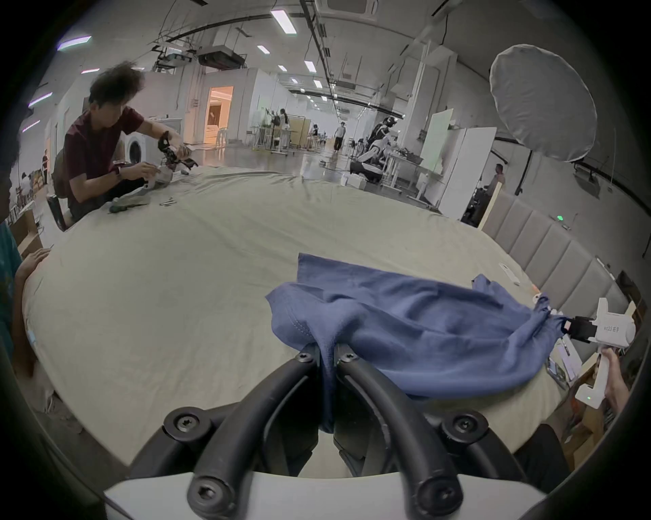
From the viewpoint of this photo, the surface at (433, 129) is 3.18 m away.
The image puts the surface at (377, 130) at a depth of 3.40 m.
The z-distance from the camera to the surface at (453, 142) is 2.77 m.
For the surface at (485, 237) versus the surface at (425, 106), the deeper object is the surface at (425, 106).
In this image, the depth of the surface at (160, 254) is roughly 0.29 m.
